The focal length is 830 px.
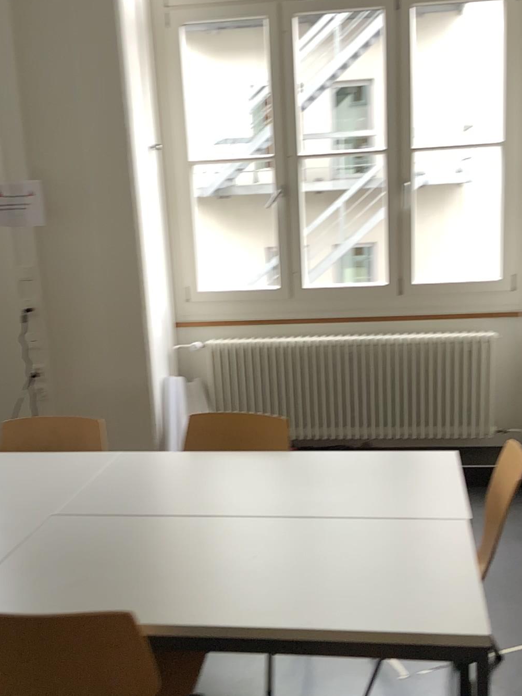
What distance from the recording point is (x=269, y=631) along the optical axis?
5.65 ft

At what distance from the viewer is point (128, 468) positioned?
2.79m

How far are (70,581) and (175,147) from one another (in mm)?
3254

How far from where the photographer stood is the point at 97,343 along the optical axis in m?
4.46

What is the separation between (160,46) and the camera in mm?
4586

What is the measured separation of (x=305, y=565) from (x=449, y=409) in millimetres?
2834

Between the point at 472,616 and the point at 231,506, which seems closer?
the point at 472,616

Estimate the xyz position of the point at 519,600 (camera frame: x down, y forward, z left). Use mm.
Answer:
(981, 3186, -1006)

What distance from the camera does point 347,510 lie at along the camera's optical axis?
7.69 ft

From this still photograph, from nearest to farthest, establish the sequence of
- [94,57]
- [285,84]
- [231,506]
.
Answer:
1. [231,506]
2. [94,57]
3. [285,84]

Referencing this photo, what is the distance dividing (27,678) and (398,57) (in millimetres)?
3745

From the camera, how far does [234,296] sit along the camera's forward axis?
16.0 feet

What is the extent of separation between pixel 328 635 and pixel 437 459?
109 cm

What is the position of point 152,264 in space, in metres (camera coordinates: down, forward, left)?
(-0.45, 4.51, 0.58)

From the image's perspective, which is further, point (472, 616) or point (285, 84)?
point (285, 84)

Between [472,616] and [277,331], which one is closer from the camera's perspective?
[472,616]

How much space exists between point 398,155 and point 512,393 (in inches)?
58.9

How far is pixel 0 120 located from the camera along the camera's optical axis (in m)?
4.31

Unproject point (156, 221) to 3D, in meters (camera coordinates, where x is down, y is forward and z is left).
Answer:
(-0.69, 4.58, 0.57)

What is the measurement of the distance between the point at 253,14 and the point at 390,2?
735 mm

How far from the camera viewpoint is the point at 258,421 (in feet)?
10.3

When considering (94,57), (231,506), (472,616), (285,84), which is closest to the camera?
(472,616)

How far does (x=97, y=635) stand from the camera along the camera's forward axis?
1713 millimetres
